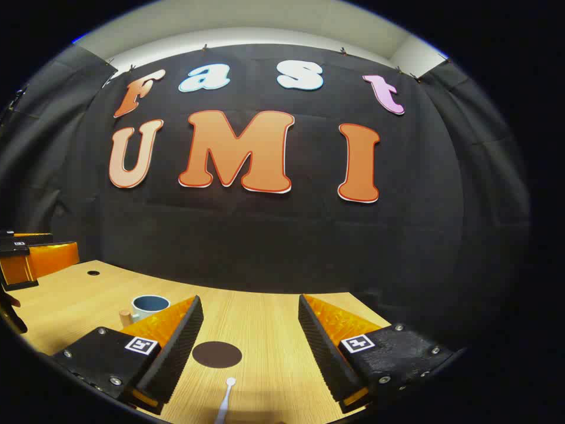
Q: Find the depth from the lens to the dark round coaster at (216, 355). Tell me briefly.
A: 0.256m or so.
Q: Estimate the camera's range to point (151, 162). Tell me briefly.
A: Somewhere near 0.571m.
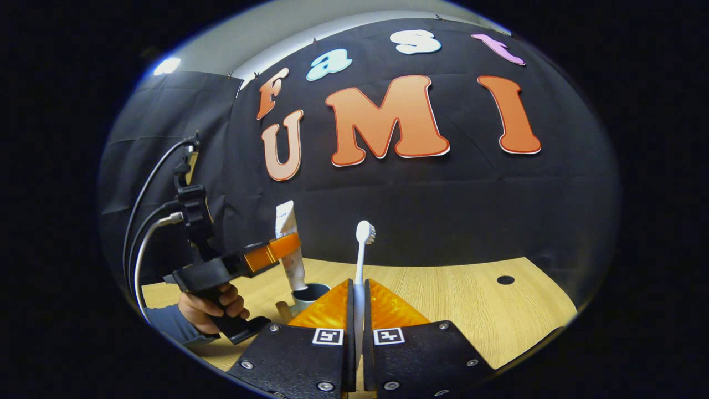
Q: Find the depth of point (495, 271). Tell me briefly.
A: 0.399m or so.
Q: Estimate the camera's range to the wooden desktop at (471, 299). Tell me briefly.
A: Somewhere near 0.320m.
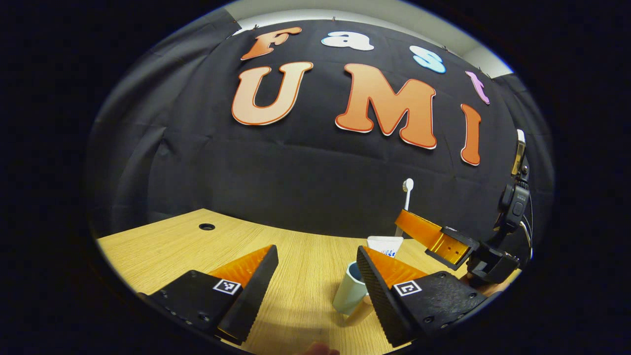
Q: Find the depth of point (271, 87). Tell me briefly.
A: 0.531m or so.
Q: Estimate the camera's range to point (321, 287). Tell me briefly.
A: Somewhere near 0.301m.
